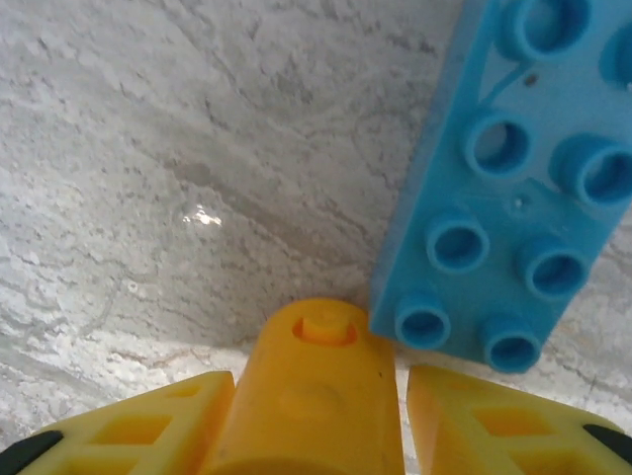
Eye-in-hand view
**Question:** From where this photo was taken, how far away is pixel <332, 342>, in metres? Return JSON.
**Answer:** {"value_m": 0.077}

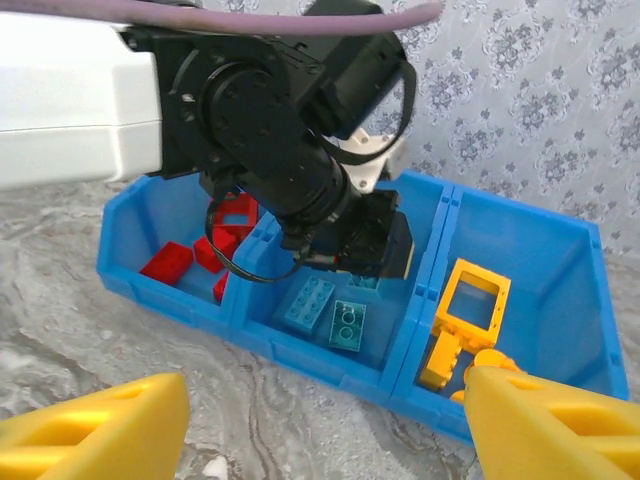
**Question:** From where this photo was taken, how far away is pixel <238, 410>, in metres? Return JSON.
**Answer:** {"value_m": 0.352}

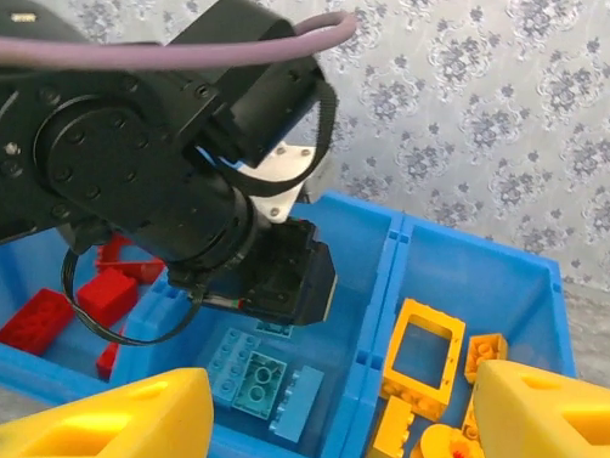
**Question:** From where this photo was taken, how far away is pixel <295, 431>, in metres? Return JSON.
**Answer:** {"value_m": 0.363}

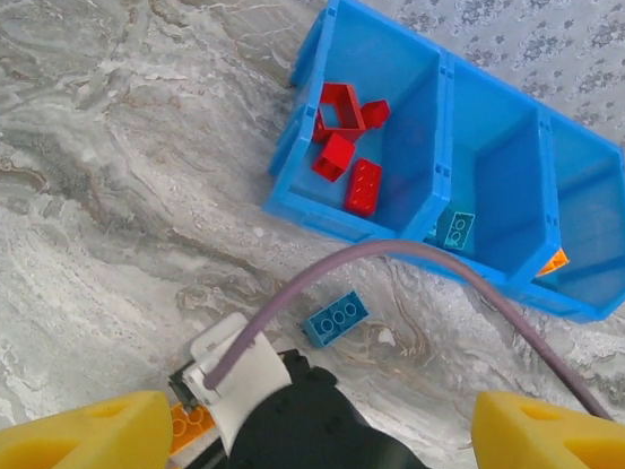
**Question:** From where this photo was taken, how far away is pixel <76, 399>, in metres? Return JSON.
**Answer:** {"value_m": 0.346}

